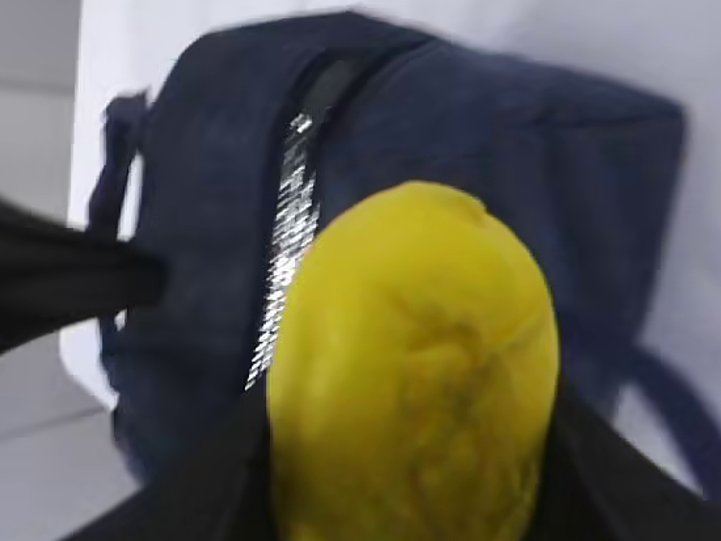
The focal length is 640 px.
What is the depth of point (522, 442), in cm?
9.3
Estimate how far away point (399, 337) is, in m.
0.088
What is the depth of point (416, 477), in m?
0.089
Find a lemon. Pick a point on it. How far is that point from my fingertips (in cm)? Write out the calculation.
Where the fingertips would meet: pixel (405, 401), depth ~ 12.1 cm
Lemon: pixel (413, 375), depth ~ 8.8 cm
Ahead = object depth - fingertip depth = 8.8 - 12.1 = -3.3 cm
Right of the fingertips ~ 0.1 cm
Down from the fingertips ~ -1.1 cm
Total distance = sqrt(ahead**2 + right**2 + down**2) = sqrt((-3.3)**2 + 0.1**2 + (-1.1)**2) = 3.5 cm
